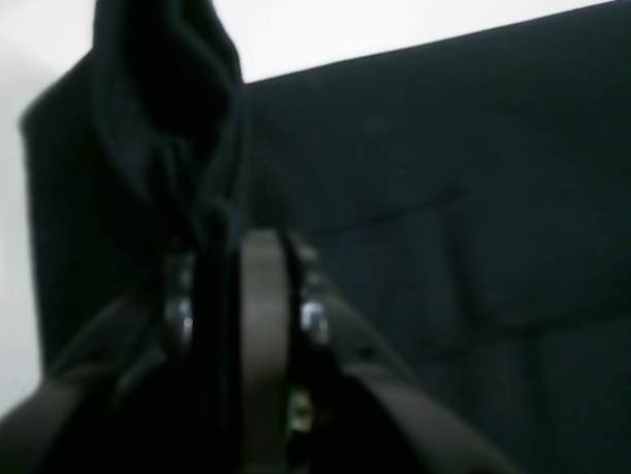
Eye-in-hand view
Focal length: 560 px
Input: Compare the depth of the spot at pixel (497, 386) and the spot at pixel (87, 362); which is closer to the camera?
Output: Closer: the spot at pixel (87, 362)
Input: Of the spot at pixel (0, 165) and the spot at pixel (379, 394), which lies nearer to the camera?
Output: It looks like the spot at pixel (379, 394) is nearer.
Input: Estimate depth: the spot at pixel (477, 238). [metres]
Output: About 0.178 m from the camera.
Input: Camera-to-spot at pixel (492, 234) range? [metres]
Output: About 0.179 m from the camera.
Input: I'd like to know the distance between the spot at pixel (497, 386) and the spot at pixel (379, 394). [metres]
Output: Around 0.105 m, point to point.
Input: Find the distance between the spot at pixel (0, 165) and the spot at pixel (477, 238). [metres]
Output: About 0.161 m.
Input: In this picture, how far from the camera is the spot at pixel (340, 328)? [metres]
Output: 0.092 m or so.
